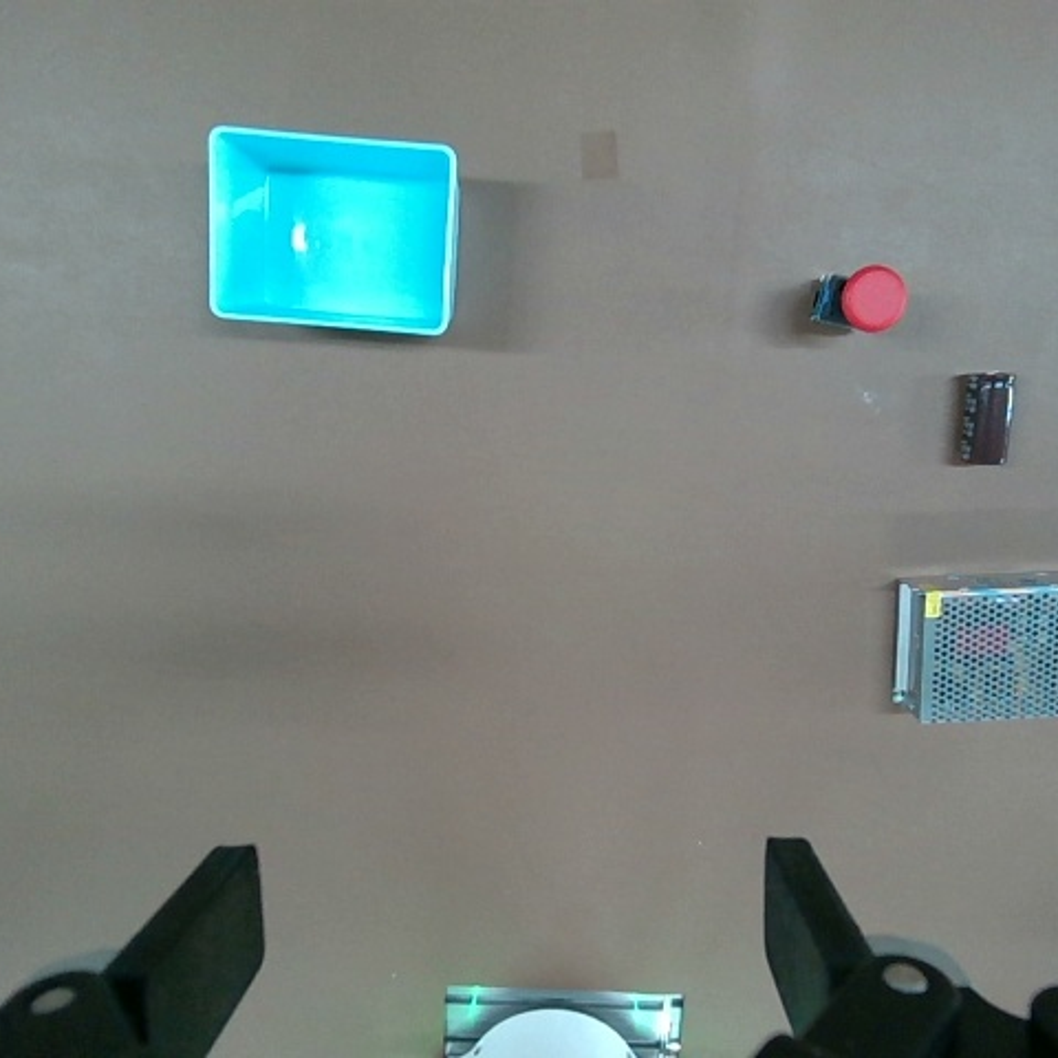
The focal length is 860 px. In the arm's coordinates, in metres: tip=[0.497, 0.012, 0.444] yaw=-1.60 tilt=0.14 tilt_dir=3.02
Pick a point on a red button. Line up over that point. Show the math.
Red button: pixel (876, 292)
Where the gripper would land: (564, 482)
Gap right in the image: about 0.188 m
Gap up in the image: about 0.124 m
Image right, in the arm's axes = (cos(yaw), sin(yaw)) = (cos(-1.60), sin(-1.60)) = (-0.029, -1.000)
Image up, in the arm's axes = (-sin(yaw), cos(yaw)) = (1.000, -0.029)
Move = gap right * image right + gap up * image up = 0.188 * (-0.029, -1.000) + 0.124 * (1.000, -0.029) = (0.119, -0.192) m
Goal = tip + move = (0.497, 0.012) + (0.119, -0.192) = (0.616, -0.180) m
Distance to move = sqrt(0.119^2 + (-0.192)^2) = 0.226 m
Lined up to begin with (within 0.02 m)? 0.226 >= 0.02, so no
